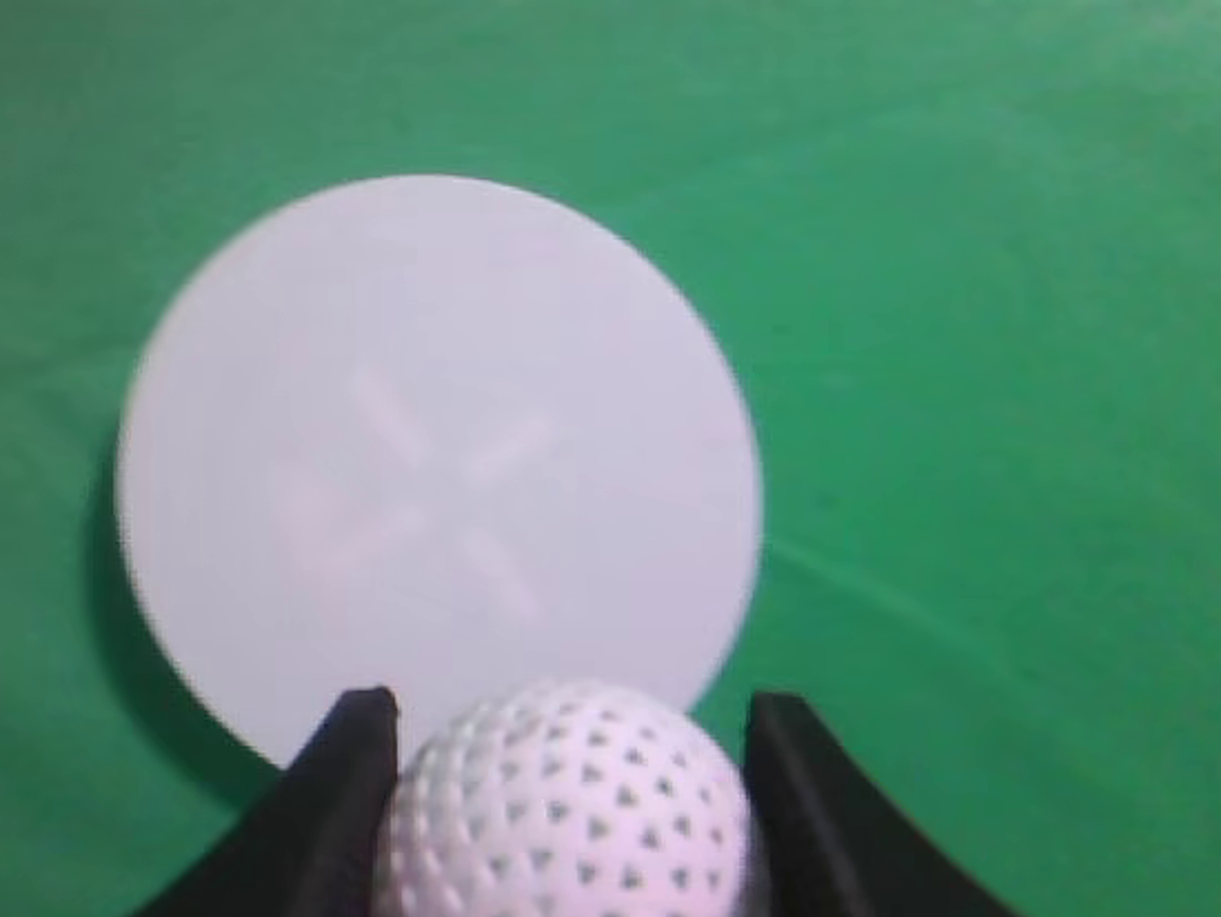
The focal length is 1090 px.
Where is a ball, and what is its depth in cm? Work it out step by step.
Position in the image: (573, 878)
Opposite edges: (382, 873), (764, 873)
Apparent span = 764 − 382 = 382 px
True span ≈ 3.4 cm
Depth = focal length × true span ÷ apparent span = 1090 × 3.4 ÷ 382 = 9.7 cm
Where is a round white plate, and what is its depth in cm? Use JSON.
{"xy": [438, 458], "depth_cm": 20.7}
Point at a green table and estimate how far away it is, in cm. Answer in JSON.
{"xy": [1006, 331], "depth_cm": 20.0}
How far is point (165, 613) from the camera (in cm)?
20.8
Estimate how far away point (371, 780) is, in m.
0.098
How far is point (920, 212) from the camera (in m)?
0.202
